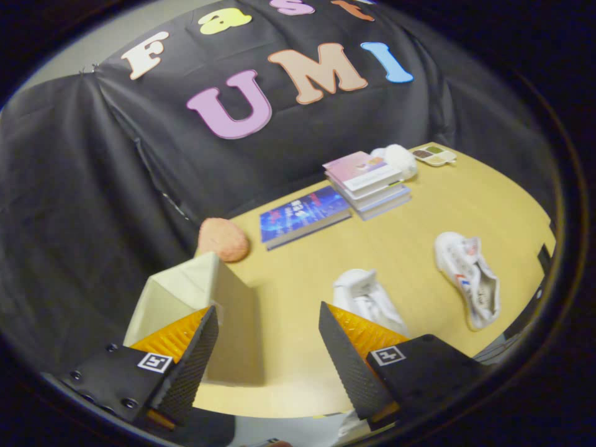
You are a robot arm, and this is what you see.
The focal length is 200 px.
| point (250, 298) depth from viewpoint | 41.1 cm |
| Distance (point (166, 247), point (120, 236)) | 22.4 cm |
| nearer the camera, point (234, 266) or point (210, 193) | Point (234, 266) |
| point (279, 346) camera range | 31.0 cm |
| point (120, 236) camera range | 56.2 cm |
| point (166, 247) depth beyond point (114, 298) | 32.4 cm |
